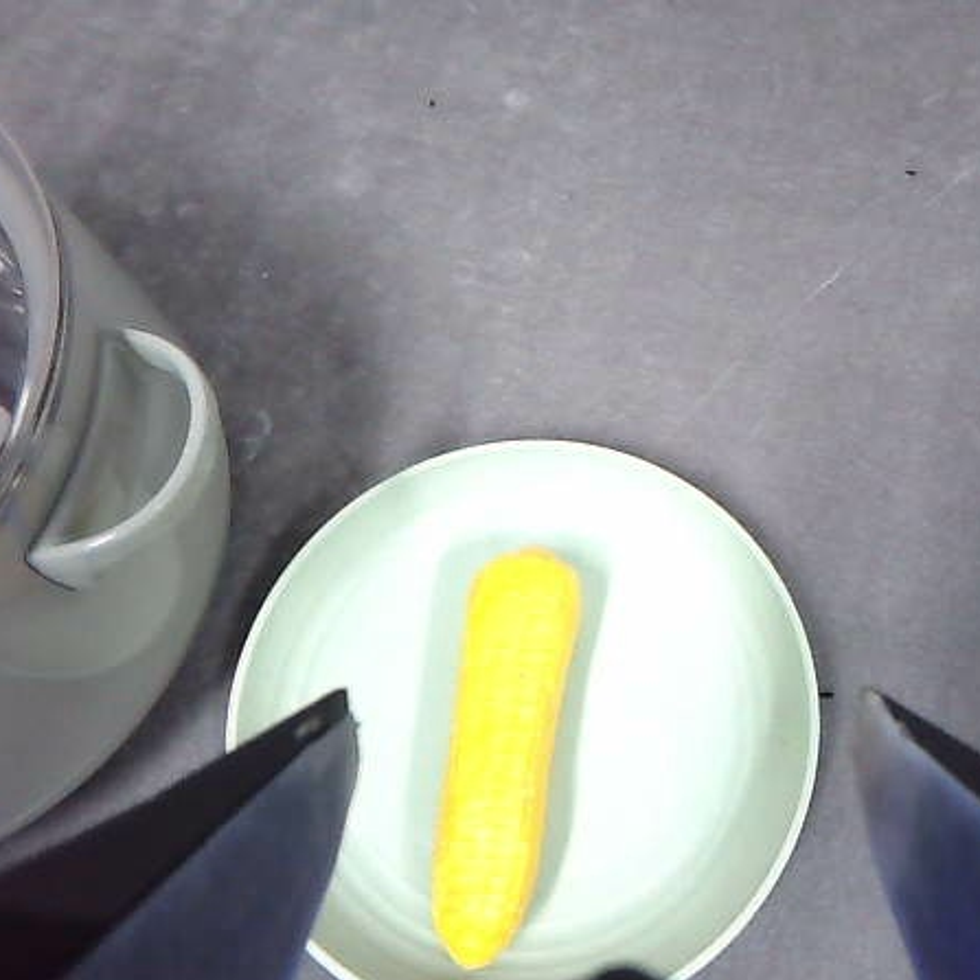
- how long the corn in real life
- It measures roughly 14 centimetres.
- The corn width?
- roughly 3 centimetres
- How far from the camera would you say the plate is?
- Its depth is about 36 centimetres.
- How far is the corn from where the picture was taken?
- Roughly 32 centimetres.
